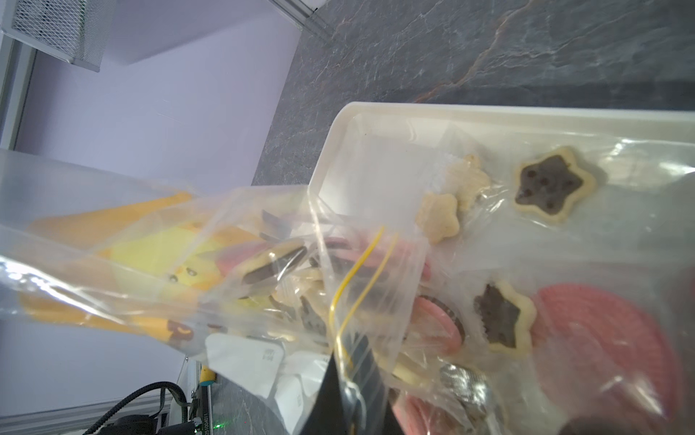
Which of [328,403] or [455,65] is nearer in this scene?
[328,403]

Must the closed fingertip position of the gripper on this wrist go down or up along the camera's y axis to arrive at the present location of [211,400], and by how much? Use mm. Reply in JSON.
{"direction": "down", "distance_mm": 273}

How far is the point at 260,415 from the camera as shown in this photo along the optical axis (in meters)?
0.29

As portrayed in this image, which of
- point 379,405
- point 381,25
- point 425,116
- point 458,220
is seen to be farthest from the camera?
point 381,25

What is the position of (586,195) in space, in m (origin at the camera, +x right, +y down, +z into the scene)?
(0.099, -0.006, 0.101)

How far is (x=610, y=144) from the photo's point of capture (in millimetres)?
97

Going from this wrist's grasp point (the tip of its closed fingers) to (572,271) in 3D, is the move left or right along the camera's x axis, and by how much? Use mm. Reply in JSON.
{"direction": "right", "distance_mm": 92}

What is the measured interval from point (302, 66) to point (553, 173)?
481 millimetres

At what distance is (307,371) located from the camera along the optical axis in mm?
94

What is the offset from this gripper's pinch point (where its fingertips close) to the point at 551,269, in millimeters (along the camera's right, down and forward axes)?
(88, -27, 12)

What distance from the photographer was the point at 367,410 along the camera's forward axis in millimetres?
61

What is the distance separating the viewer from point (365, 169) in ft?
0.75

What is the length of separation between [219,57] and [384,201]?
0.54m

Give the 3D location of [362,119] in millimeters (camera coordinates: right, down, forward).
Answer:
(13, -85, 242)

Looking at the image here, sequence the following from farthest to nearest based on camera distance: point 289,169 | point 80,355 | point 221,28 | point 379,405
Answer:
point 80,355 > point 221,28 > point 289,169 > point 379,405

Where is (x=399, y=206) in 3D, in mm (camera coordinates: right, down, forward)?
(39, -4, 185)

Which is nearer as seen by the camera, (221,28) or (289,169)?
(289,169)

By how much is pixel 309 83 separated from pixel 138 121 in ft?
1.19

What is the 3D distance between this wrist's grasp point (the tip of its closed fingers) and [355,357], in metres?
0.03

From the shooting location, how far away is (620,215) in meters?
0.09

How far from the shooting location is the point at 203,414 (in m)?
0.43

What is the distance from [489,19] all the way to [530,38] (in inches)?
1.56

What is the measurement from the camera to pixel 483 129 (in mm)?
138

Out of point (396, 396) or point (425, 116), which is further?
point (425, 116)

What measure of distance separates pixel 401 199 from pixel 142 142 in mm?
572

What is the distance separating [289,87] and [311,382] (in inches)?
21.23

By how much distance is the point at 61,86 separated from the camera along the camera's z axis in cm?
42.6
